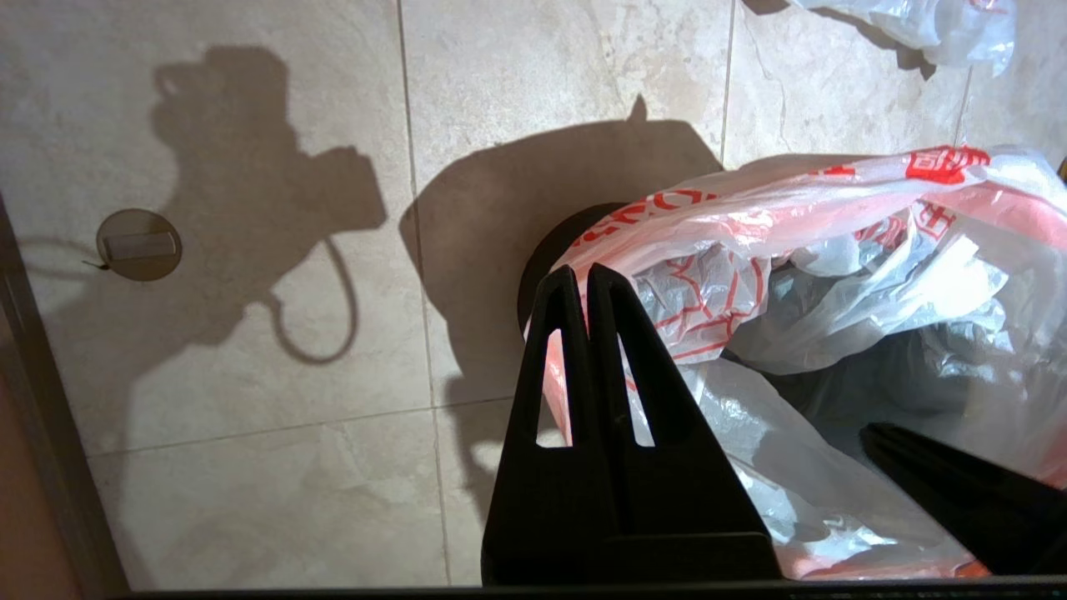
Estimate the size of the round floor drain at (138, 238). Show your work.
True size ≈ 5.9 cm
Edge pixels: (138, 208), (138, 281)
Apparent size = 281 − 208 = 73 px
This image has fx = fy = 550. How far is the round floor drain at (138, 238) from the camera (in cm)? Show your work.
Depth = focal length × true size ÷ apparent size = 550 × 5.9 ÷ 73 = 44.5 cm
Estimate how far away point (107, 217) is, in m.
0.42
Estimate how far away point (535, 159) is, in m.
0.50
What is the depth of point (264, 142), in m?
0.44
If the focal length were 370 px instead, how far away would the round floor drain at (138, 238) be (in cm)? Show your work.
Depth = focal length × true size ÷ apparent size = 370 × 5.9 ÷ 73 = 29.9 cm
